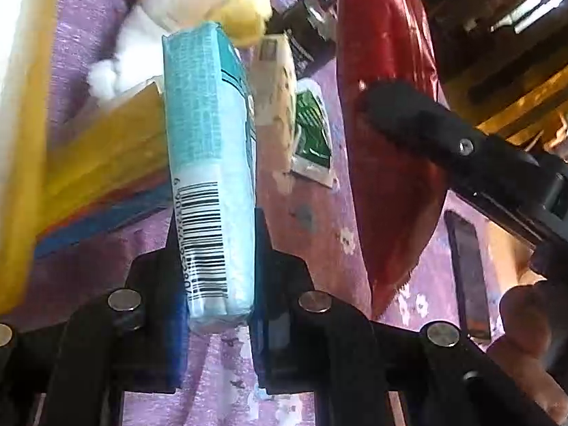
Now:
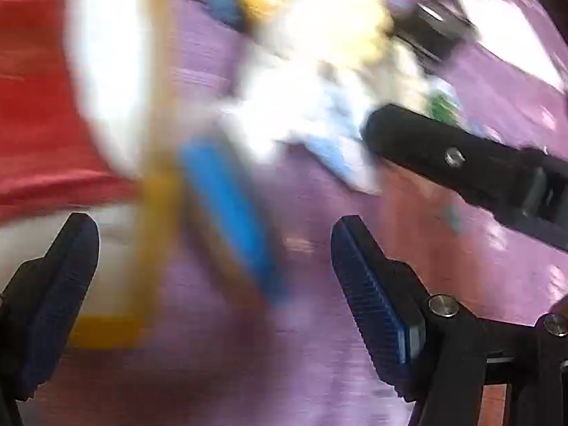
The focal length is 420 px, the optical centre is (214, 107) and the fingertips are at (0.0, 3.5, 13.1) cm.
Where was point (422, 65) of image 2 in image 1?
[295, 62]
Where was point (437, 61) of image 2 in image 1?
[311, 61]
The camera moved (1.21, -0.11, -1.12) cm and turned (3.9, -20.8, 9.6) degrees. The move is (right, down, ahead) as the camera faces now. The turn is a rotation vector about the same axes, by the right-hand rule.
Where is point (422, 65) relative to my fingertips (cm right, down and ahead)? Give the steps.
In image 1: (295, 62)
Lens distortion: too large to triangulate
Depth by eye ~ 31.5 cm
Right of the camera ~ 17.1 cm
Down from the camera ~ -3.5 cm
From the fingertips = (right, down, depth) - fingertips = (17.1, -3.5, 31.5) - (0.0, 3.5, 13.1) = (17.1, -7.0, 18.4) cm
Would the fingertips close on that exact spot? no
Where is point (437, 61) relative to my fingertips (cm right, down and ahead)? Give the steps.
In image 1: (311, 61)
Lens distortion: too large to triangulate
Depth by eye ~ 31.0 cm
Right of the camera ~ 18.4 cm
Down from the camera ~ -3.8 cm
From the fingertips = (right, down, depth) - fingertips = (18.4, -3.8, 31.0) - (0.0, 3.5, 13.1) = (18.4, -7.3, 17.9) cm
Would the fingertips close on that exact spot? no
